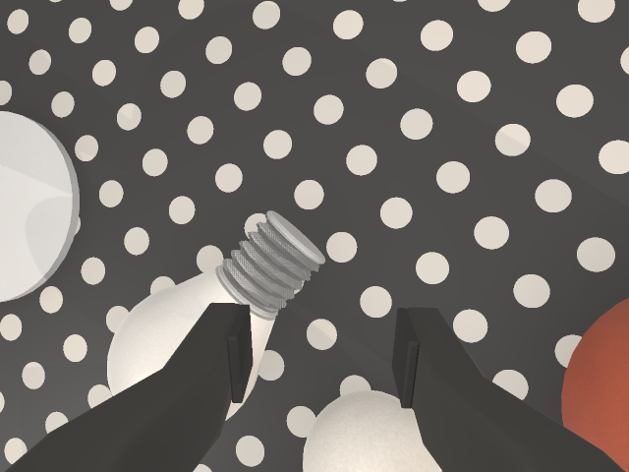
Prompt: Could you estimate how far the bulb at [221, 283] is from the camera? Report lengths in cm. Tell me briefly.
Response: Approximately 11.4 centimetres.

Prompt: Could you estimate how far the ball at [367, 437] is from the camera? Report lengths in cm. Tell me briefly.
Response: Approximately 10.3 centimetres.

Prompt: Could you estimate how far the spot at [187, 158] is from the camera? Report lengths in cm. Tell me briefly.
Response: Approximately 15.7 centimetres.

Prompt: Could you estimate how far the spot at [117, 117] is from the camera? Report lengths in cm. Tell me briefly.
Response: Approximately 16.3 centimetres.

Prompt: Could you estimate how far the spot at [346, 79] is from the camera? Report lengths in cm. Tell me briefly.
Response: Approximately 14.6 centimetres.

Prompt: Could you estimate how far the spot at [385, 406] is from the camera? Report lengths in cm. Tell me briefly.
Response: Approximately 11.2 centimetres.

